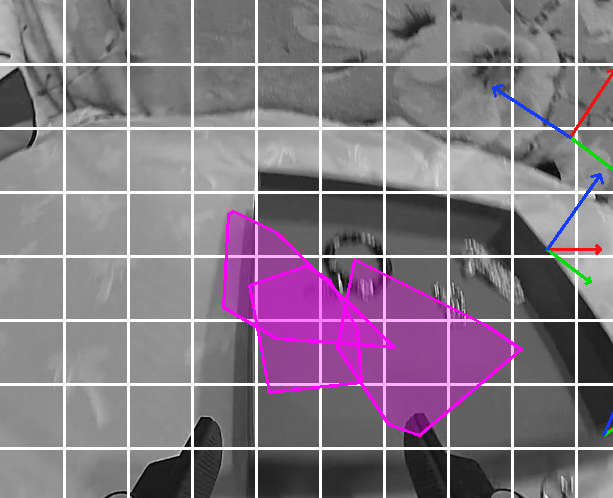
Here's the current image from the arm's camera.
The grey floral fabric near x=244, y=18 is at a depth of 17.1 inches.
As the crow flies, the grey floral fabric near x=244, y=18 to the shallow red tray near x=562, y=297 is 17.6 inches.
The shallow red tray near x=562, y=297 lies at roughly 10.9 inches from the camera.
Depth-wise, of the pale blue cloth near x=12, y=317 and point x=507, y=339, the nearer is the pale blue cloth near x=12, y=317.
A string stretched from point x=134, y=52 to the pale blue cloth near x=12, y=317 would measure 15.0 inches.
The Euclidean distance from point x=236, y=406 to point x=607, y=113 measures 24.5 inches.
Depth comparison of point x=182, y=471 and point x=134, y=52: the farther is point x=134, y=52.
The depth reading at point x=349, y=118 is 21.1 inches.
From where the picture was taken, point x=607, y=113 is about 18.1 inches away.
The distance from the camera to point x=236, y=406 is 7.8 inches.
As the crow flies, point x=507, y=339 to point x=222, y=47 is 17.7 inches.
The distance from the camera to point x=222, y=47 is 18.1 inches.
